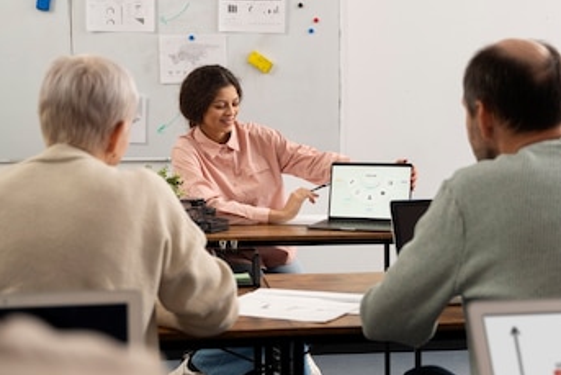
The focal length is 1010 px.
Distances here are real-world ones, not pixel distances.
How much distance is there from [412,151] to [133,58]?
1544 millimetres

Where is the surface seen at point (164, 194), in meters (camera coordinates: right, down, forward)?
(-0.25, 0.01, 2.18)

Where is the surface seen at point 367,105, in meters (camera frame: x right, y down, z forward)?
(0.46, -0.43, 5.36)

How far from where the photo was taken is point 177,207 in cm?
222

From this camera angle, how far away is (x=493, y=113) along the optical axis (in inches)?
82.4

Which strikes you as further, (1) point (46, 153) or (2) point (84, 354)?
(1) point (46, 153)

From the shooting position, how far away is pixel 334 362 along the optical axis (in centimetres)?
502

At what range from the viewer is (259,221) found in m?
4.47

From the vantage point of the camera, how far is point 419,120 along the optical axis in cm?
537

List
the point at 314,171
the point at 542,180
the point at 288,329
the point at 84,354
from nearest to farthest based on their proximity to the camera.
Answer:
the point at 84,354, the point at 542,180, the point at 288,329, the point at 314,171

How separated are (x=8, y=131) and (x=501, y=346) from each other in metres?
4.18

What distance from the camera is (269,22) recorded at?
5.28 meters

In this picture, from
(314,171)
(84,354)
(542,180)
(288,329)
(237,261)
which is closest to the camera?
(84,354)

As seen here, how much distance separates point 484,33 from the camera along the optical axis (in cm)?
538

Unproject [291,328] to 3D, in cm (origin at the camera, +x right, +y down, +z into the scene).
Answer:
(3, 35, 248)

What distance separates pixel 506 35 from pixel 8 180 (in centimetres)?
383

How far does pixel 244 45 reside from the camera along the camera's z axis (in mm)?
5271

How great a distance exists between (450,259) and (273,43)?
3488mm

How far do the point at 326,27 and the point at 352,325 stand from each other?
3.07m

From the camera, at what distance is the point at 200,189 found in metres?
4.48

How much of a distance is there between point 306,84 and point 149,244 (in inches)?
129

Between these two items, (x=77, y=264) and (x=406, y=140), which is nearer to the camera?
(x=77, y=264)

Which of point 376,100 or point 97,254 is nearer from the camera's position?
point 97,254
